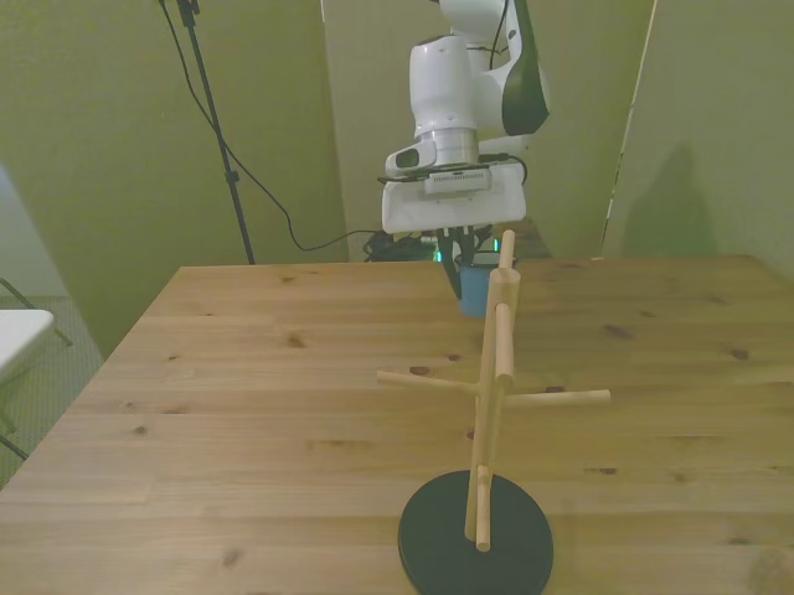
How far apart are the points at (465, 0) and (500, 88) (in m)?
0.195
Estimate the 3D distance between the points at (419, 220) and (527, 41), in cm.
30.6
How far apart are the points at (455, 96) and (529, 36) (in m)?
0.181
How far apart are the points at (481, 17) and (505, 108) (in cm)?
19.8
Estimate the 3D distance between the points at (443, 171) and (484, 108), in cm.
12.2
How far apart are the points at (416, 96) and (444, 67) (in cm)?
5.0
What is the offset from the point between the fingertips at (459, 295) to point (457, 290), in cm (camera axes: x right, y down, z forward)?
-0.5, -0.7, -1.2
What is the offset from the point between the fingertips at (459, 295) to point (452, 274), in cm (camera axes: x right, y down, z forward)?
-1.2, -2.9, -1.4
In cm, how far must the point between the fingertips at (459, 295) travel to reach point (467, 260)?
5.1
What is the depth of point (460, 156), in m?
0.634
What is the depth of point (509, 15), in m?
0.721
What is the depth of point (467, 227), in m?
0.673
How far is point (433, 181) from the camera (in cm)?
65.8
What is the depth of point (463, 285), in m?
0.681
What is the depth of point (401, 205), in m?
0.661
